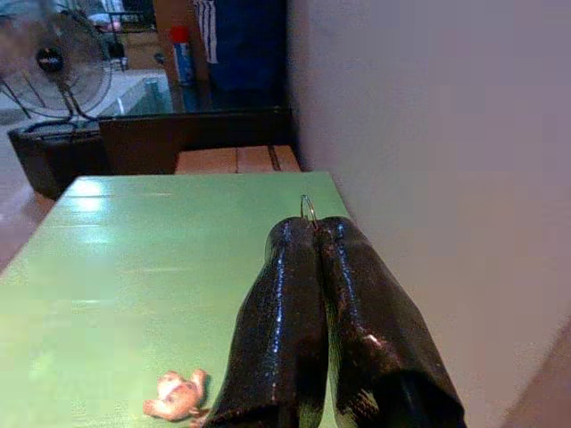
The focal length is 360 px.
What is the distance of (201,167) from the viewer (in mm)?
879

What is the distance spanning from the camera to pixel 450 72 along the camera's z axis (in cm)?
26.6

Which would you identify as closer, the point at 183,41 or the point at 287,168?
the point at 287,168

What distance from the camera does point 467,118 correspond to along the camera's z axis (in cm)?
25.2

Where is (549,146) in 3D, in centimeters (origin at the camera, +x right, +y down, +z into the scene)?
(13.6, -3.3, 18.4)

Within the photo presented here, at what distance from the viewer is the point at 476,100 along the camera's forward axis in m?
0.239

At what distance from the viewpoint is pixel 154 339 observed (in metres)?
0.361

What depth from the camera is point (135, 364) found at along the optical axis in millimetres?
338

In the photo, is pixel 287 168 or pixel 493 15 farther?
pixel 287 168

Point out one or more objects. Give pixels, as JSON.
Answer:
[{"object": "thin metal ring", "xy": [307, 208]}]

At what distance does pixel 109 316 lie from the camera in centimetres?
38.4

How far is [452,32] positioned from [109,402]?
403 mm

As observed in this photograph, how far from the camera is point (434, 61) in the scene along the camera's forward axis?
28.5cm

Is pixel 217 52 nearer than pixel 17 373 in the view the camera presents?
No

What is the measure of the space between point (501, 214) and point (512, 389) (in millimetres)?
114

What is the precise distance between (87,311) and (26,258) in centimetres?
14.1

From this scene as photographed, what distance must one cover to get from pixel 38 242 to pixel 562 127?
564mm

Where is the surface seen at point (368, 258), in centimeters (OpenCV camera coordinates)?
(1.7, 1.0, 7.3)
